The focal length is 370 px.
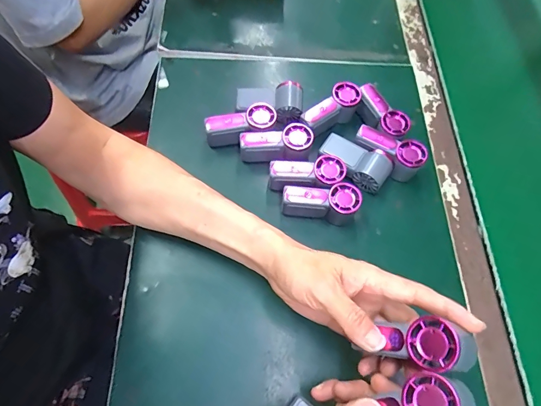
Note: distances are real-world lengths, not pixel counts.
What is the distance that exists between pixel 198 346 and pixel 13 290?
191 mm

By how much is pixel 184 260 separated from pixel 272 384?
17.1 cm

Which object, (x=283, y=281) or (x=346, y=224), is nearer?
(x=283, y=281)

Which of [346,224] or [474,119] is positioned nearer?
[346,224]

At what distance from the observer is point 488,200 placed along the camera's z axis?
0.67m

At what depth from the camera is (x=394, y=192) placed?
0.50 meters

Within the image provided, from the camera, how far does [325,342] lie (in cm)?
41.1

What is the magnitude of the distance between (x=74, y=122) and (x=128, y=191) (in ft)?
0.29

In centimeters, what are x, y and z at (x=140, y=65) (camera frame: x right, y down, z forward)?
(-26.4, -27.9, 76.1)

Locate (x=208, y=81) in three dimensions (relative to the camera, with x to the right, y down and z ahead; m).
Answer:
(-0.094, -0.183, 0.563)

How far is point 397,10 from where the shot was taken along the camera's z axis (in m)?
0.67

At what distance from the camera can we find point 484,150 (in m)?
0.68

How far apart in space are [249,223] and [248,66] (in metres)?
0.30

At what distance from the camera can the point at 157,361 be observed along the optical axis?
401 millimetres

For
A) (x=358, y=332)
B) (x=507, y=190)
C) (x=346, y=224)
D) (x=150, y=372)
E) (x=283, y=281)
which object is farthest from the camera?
(x=507, y=190)

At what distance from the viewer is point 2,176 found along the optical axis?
31.6 cm

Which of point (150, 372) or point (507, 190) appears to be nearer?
point (150, 372)

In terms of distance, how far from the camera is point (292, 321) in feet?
1.39

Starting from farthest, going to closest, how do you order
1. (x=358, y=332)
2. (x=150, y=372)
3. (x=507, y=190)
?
(x=507, y=190) → (x=150, y=372) → (x=358, y=332)

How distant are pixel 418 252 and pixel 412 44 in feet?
1.22

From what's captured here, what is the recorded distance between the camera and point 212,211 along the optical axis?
390 millimetres

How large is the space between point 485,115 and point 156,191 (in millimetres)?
592

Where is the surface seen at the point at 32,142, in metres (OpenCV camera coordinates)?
(-0.232, -0.059, 0.365)
